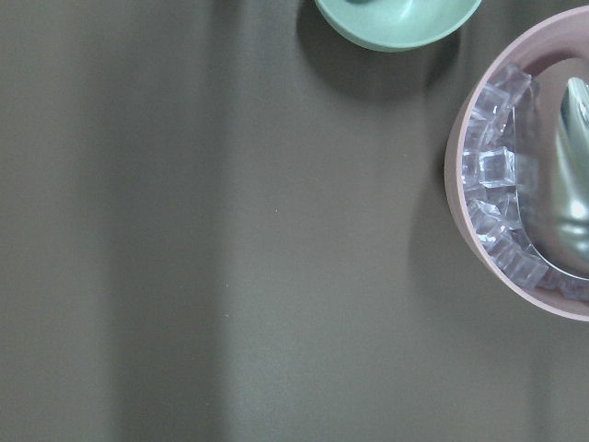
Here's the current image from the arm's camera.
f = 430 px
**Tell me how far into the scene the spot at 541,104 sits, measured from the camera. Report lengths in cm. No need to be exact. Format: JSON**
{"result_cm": 29}

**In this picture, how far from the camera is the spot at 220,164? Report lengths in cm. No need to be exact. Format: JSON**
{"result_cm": 35}

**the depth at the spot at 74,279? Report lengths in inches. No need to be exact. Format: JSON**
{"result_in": 14}

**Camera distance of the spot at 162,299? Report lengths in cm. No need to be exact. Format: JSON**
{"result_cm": 35}

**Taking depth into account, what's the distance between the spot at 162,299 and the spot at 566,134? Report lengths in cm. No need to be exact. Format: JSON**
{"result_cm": 32}

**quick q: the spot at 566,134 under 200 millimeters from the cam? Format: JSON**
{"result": false}

